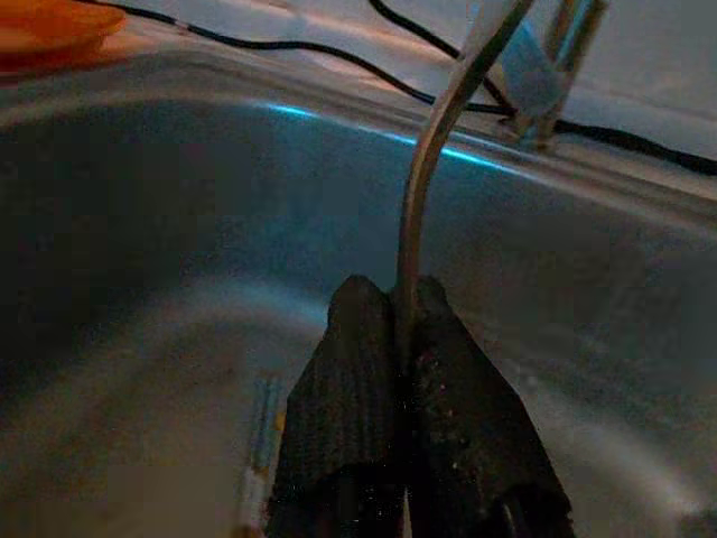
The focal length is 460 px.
### For this photo, is the spot at [528, 428] or the spot at [105, 74] closer to the camera?
the spot at [528, 428]

### For this photo, is the spot at [78, 432] or the spot at [211, 353] closer to the camera?
the spot at [78, 432]

### is the spot at [612, 489] closer than 10 cm to the camera
no

